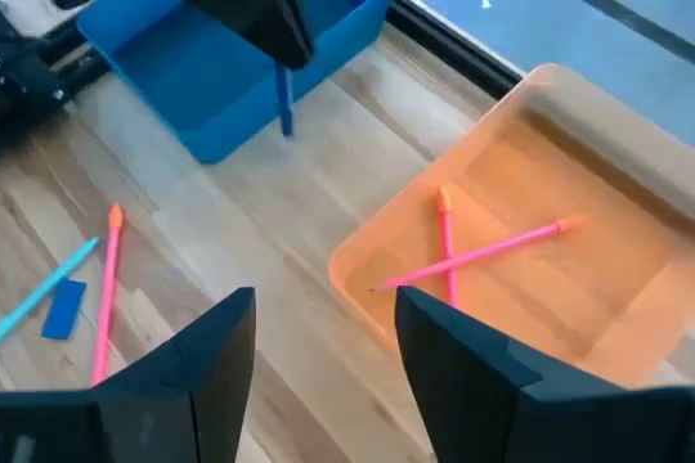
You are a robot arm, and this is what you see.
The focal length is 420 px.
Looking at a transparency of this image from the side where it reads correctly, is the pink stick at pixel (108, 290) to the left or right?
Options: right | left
left
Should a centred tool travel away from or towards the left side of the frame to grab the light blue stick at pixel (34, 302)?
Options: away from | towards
towards
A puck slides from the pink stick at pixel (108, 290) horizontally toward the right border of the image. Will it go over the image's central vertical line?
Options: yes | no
yes
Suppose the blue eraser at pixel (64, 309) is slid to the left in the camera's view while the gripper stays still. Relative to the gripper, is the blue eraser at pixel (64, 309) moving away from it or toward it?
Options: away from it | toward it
away from it
